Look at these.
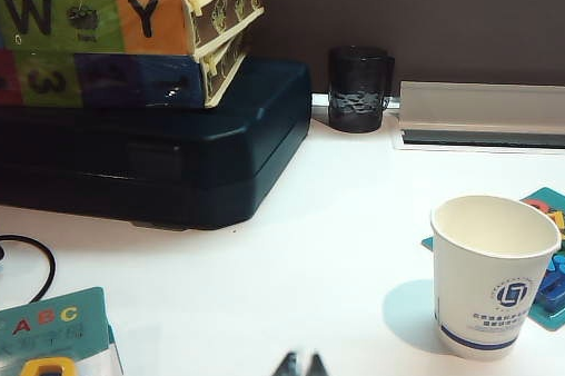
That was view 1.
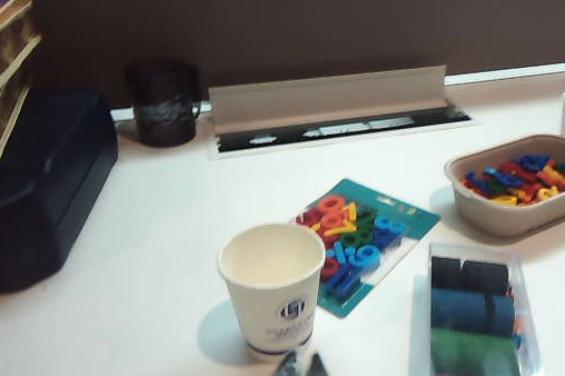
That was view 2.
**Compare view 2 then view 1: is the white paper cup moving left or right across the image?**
right

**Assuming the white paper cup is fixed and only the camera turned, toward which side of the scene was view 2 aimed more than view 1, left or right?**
right

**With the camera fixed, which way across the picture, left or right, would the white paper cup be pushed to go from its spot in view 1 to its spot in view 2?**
left

